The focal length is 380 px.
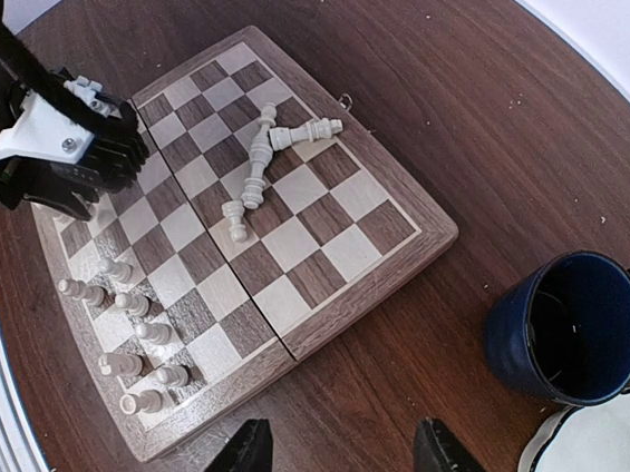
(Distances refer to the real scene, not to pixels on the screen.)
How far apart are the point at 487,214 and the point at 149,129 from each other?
0.973ft

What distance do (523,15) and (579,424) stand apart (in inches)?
17.23

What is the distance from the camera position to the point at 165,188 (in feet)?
0.936

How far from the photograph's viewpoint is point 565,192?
27.8cm

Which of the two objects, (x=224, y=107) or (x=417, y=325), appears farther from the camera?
(x=224, y=107)

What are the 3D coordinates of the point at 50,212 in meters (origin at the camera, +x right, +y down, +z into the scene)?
(-0.243, -0.022, 0.290)

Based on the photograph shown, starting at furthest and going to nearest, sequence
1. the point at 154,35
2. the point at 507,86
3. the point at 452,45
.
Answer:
the point at 154,35 > the point at 452,45 > the point at 507,86

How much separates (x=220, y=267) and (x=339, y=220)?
8.9 cm

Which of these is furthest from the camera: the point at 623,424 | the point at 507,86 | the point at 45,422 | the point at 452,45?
the point at 452,45

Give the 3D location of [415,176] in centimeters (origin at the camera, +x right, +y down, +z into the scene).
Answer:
(8.0, -4.8, 29.5)

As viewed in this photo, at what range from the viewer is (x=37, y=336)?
28.2 cm

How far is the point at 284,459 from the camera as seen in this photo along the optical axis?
0.235 metres

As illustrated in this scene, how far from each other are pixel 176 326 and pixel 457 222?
0.222m

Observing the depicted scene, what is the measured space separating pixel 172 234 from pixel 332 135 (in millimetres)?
144

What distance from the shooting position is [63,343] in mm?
278

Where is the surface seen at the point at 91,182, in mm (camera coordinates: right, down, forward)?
(-113, -27, 168)

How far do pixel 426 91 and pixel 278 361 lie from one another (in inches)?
10.40

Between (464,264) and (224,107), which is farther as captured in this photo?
(224,107)

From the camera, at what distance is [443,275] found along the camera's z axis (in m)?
0.267

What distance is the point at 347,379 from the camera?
25.0 centimetres

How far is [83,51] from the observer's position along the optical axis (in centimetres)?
40.8

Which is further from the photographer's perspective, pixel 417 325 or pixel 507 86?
pixel 507 86

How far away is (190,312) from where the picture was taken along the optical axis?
0.823ft
